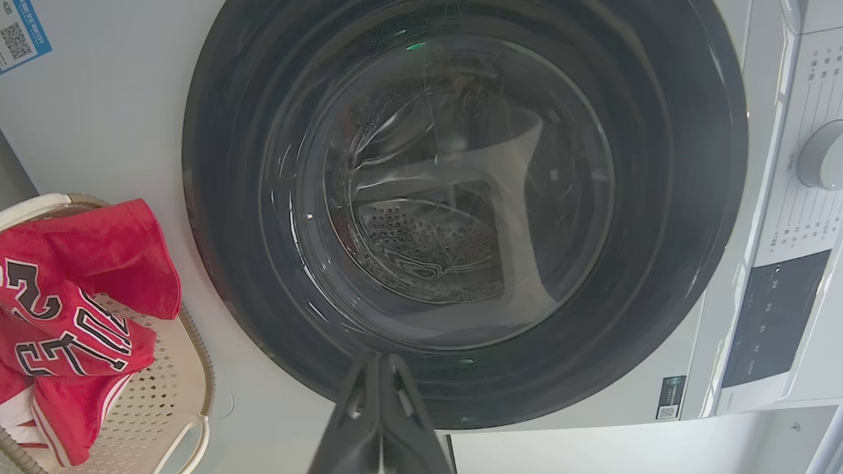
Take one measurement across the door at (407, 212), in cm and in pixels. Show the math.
True span: about 41.4 cm
Edge pixels: (188, 212), (737, 212)
Span in the image = 737 - 188 = 549 px
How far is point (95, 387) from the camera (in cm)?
33.6
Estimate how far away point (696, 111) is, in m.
0.27
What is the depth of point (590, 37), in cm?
27.7
